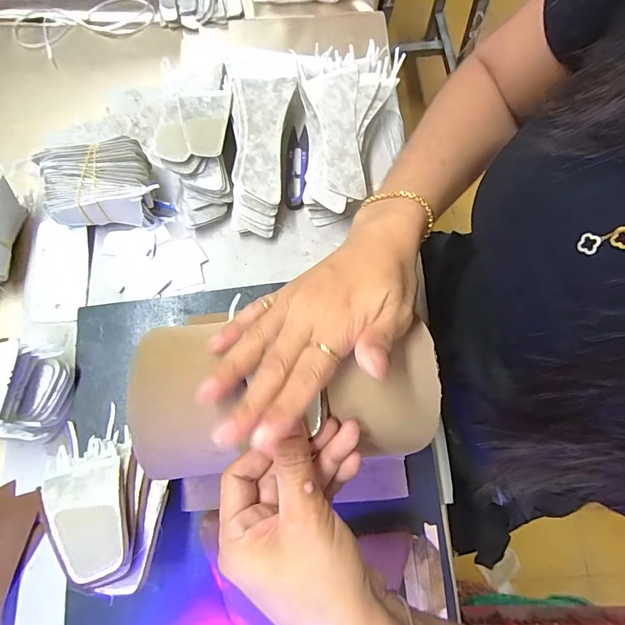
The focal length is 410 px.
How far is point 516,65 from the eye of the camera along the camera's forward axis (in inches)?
11.66

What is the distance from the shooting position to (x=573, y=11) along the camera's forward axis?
0.756 ft

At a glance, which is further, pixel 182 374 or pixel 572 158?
pixel 182 374

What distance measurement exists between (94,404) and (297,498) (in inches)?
9.40

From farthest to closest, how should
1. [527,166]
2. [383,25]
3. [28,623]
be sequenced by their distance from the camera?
1. [383,25]
2. [28,623]
3. [527,166]

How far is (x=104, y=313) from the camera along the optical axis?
0.374 meters

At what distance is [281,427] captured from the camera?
20.1 cm

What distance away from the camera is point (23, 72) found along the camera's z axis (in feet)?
1.526

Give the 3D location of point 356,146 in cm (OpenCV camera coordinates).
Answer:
(4.4, -16.7, 41.0)

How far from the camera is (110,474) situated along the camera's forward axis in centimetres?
30.1

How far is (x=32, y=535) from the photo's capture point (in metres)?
0.347

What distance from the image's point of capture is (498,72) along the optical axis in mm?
316

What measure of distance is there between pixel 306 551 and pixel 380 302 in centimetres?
13.0

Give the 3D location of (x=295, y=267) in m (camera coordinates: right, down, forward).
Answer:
(-0.018, -0.045, 0.414)

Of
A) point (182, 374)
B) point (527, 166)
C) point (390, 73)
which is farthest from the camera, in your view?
point (390, 73)

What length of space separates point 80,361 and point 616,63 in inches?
16.39

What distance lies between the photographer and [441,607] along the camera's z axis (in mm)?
323

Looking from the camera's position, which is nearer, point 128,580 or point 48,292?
point 128,580

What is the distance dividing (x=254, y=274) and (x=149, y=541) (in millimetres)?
241

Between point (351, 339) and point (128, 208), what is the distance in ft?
0.918

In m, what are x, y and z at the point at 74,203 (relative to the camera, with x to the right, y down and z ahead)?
(-0.216, -0.099, 0.371)

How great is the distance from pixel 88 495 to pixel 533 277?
12.80 inches

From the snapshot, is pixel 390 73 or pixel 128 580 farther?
pixel 390 73
